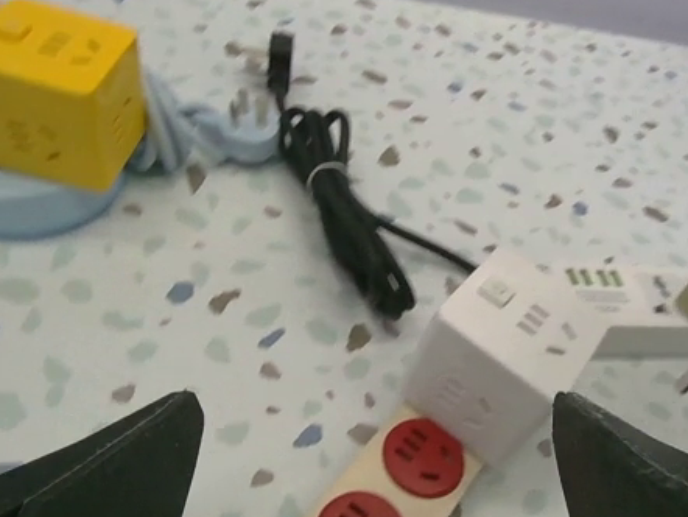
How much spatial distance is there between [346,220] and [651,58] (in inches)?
20.50

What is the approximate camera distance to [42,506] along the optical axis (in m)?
0.086

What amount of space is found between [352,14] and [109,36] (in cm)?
31.4

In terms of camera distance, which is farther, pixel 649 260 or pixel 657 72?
pixel 657 72

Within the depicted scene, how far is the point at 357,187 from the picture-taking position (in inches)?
16.14

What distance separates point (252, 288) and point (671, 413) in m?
0.250

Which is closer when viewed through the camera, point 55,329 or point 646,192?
point 55,329

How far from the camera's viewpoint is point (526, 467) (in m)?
0.289

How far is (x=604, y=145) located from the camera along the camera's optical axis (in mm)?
515

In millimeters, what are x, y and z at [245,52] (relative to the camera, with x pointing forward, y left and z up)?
(494, 75, 159)

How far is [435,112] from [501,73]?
0.374ft

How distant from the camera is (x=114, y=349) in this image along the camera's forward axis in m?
0.295

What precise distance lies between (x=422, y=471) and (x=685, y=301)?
13.7cm

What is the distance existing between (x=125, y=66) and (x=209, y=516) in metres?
0.212

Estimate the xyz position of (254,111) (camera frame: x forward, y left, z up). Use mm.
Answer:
(392, 54, 90)

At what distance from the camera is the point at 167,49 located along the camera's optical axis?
0.474 meters

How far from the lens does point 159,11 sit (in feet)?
1.664

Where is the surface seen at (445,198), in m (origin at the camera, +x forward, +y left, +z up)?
(0.421, -0.071, 0.041)

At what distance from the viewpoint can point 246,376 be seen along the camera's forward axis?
0.298 m

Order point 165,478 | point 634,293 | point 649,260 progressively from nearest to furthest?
point 165,478 → point 634,293 → point 649,260

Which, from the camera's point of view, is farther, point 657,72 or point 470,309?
point 657,72

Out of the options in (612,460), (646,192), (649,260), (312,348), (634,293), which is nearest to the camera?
(612,460)

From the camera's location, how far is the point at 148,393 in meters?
0.283
